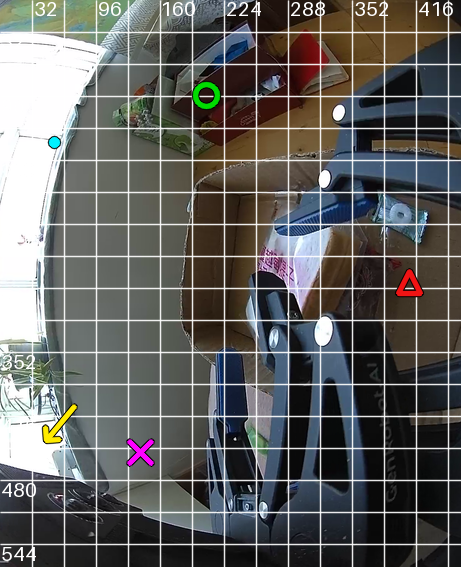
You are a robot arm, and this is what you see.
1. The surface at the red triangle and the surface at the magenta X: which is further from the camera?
Probably the surface at the magenta X.
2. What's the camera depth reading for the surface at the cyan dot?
Estimated at 90.8 centimetres.
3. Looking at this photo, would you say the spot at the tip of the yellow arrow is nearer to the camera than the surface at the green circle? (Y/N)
N.
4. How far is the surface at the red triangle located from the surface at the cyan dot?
Roughly 162.4 centimetres.
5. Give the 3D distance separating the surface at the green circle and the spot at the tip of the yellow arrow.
They're about 168.8 centimetres apart.
